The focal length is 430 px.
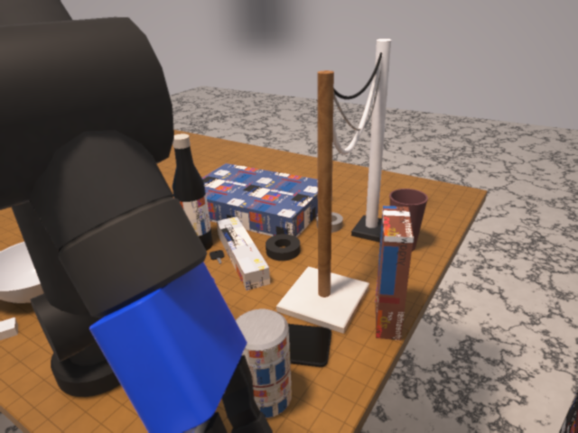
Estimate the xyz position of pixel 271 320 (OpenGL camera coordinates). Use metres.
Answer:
(-0.020, -0.121, -0.496)

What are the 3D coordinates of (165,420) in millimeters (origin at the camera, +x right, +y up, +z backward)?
(-57, -95, -198)

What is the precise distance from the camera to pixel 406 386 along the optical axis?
1602mm

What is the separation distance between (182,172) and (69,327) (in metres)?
0.348

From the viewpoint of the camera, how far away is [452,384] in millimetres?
1602

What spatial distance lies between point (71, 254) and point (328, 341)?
0.470 metres

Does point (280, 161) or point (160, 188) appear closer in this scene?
point (160, 188)

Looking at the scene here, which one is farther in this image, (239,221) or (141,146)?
(239,221)

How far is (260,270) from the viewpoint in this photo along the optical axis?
28.75 inches

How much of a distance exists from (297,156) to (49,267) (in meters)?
0.908

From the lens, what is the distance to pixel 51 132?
19.5cm

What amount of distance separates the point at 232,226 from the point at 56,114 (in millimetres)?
669

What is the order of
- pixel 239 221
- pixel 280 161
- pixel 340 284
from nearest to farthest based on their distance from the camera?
pixel 340 284
pixel 239 221
pixel 280 161

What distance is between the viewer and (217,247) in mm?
864

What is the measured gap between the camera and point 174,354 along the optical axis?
0.645ft

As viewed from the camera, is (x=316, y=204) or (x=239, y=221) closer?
(x=239, y=221)

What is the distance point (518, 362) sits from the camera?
168.4 cm

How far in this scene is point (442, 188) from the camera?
42.13 inches

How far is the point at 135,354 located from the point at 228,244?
61.1 centimetres

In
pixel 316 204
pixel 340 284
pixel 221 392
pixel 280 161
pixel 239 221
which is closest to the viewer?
pixel 221 392

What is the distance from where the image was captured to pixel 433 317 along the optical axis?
192.4cm

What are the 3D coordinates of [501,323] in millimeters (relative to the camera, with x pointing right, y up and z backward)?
(935, -470, -1874)

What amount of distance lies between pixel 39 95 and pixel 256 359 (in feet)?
1.173
